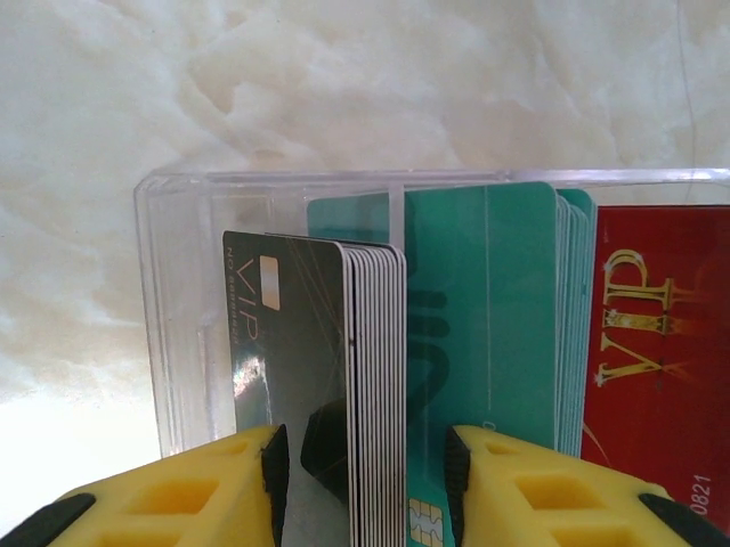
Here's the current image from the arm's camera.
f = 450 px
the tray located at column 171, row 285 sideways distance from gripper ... Left: 52 millimetres
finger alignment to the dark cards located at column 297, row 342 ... Left: 14 millimetres and up: 24 millimetres
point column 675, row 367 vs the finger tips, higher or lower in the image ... Higher
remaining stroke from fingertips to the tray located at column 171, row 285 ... 38 millimetres
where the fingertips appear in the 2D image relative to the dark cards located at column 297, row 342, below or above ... Below
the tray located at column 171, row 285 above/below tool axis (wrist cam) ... Up: 19 millimetres
